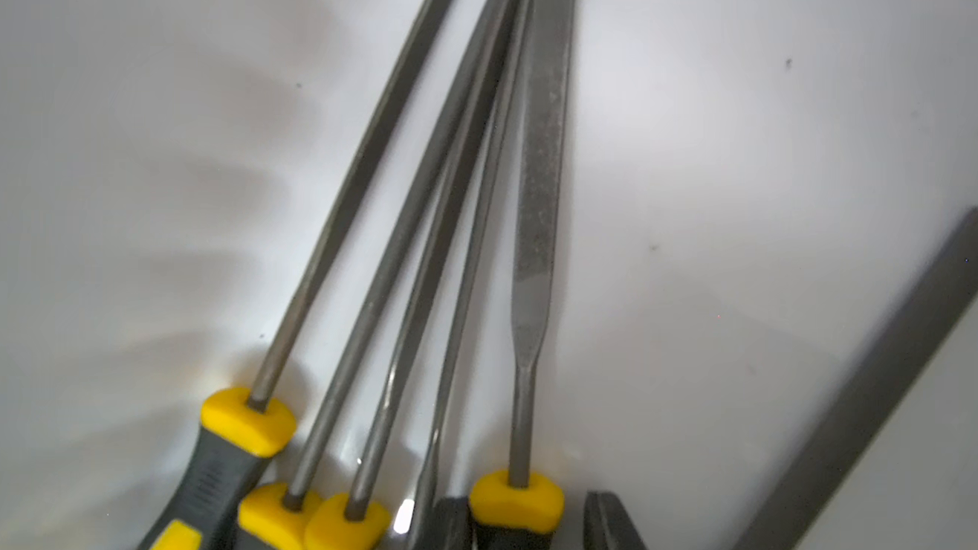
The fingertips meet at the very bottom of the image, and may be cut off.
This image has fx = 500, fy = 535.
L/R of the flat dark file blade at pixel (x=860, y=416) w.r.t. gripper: Right
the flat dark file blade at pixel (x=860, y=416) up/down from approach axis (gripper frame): 0.9 inches up
